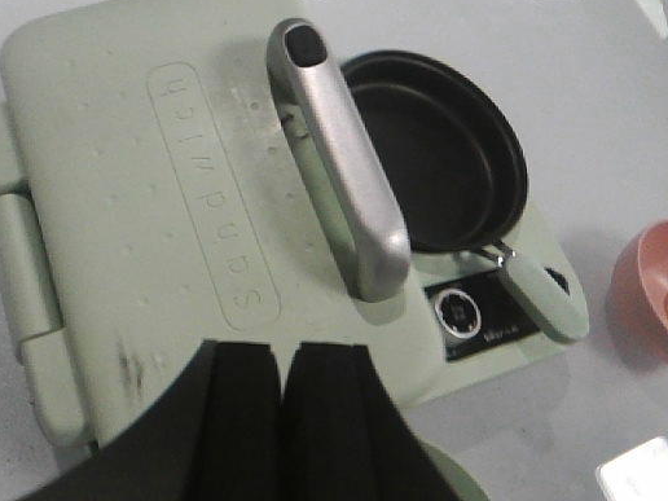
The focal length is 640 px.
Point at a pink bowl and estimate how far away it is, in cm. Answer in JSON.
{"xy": [656, 266], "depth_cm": 56.4}
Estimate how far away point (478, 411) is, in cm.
46.4
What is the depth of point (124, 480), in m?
0.08
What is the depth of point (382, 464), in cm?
8.5
